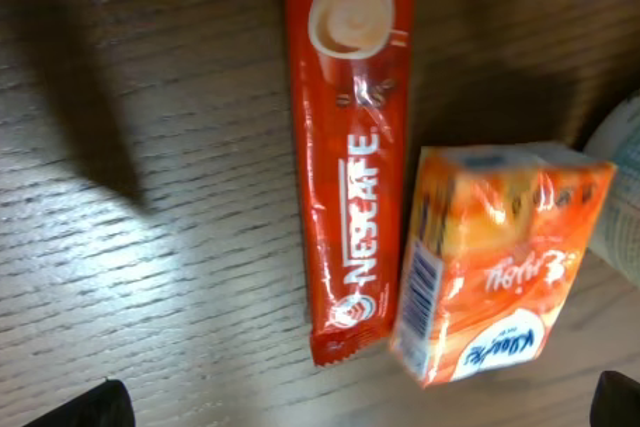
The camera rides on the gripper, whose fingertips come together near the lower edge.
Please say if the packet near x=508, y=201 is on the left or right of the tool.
right
